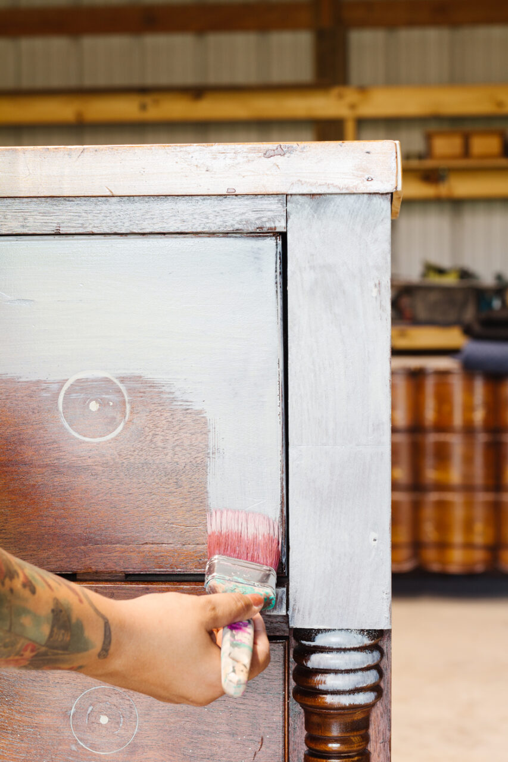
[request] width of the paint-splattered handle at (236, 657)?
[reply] 3 cm
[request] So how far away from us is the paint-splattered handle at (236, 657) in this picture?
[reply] 92 cm
